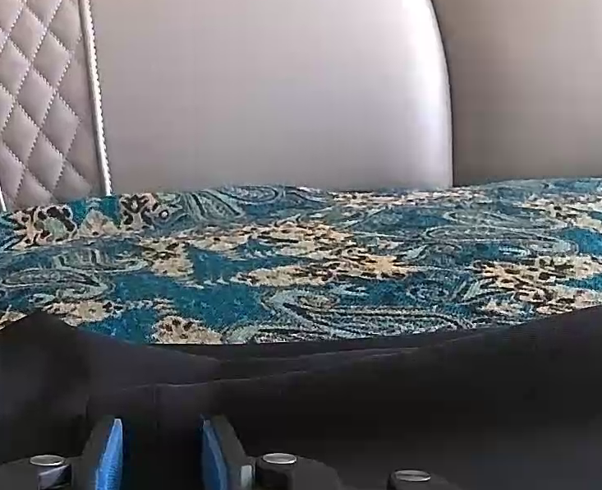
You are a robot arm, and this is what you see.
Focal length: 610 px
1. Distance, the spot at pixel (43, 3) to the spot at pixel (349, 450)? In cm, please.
40.0
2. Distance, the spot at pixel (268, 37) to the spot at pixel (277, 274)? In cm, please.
23.9
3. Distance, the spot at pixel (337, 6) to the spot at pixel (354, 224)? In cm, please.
21.0
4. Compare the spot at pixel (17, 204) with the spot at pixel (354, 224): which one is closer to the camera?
spot at pixel (354, 224)
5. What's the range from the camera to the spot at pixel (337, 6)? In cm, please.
46.4
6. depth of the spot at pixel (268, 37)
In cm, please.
44.8
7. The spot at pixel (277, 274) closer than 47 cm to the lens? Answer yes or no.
yes
